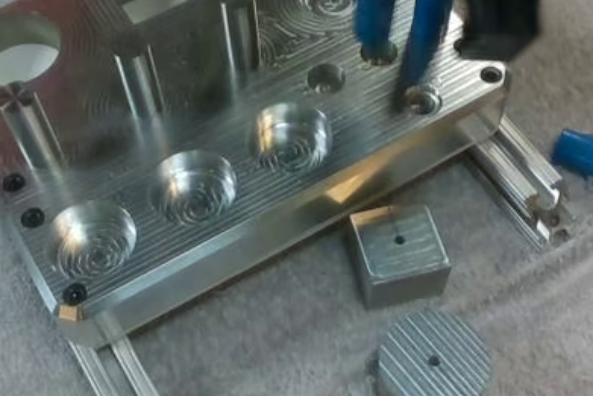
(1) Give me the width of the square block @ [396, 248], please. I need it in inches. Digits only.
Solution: 1.6
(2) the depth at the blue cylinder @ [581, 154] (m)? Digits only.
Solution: 0.477
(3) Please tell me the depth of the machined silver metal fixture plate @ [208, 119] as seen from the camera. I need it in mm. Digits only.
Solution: 443
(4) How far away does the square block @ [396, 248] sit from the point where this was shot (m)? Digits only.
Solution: 0.436
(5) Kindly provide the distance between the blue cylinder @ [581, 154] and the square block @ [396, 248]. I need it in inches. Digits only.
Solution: 4.6
